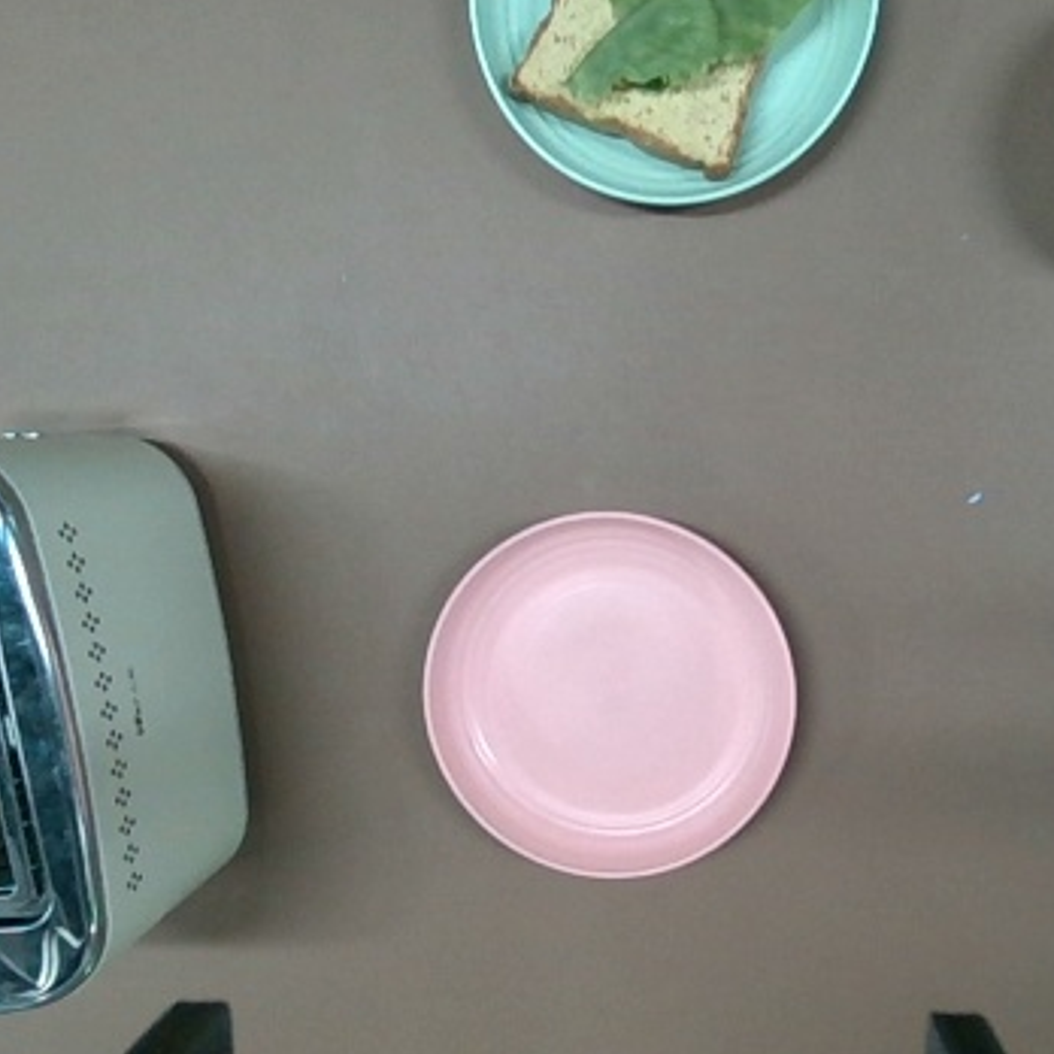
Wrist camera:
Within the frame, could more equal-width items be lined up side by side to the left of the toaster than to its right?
No
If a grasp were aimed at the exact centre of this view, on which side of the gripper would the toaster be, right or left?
Left
